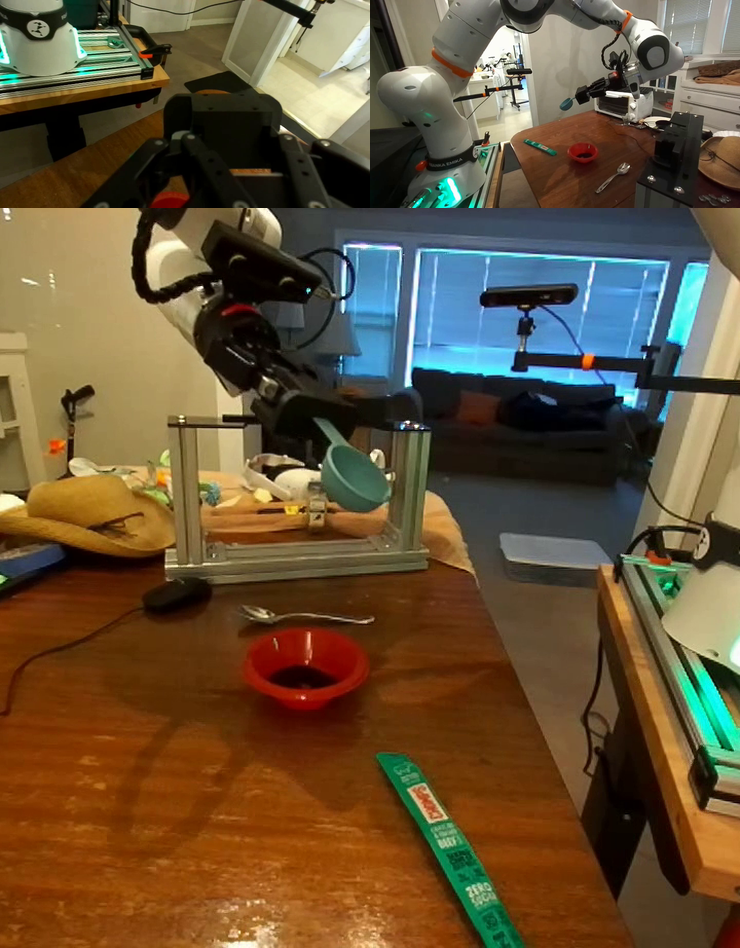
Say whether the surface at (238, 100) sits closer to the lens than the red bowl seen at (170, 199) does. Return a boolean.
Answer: True
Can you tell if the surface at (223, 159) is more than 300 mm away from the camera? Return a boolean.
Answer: False
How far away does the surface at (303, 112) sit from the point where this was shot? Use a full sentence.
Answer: The image puts the surface at (303, 112) at a depth of 2344 mm.
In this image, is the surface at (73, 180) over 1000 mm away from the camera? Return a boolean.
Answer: False
